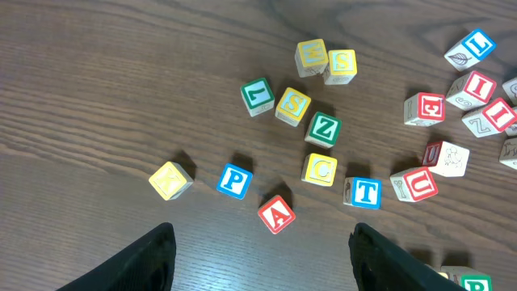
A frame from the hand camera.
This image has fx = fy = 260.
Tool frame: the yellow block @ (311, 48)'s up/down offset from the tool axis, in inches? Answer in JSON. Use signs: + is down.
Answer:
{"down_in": -1.6}
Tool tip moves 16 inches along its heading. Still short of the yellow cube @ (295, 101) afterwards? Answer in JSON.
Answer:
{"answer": false}
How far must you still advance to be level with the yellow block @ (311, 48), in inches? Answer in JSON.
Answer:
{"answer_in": 9.7}
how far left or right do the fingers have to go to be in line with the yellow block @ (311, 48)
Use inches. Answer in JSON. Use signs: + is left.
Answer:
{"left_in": -2.3}
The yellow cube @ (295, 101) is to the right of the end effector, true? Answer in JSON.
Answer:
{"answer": true}
